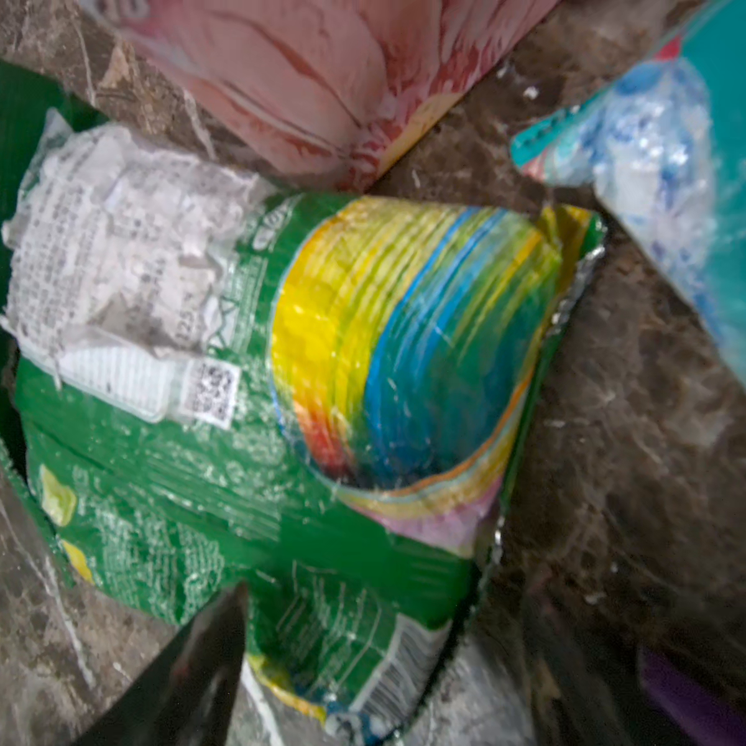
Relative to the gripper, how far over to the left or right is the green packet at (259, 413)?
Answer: 0.022 metres left.
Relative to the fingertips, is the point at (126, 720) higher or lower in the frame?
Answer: Lower.
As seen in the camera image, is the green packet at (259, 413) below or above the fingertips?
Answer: Above.
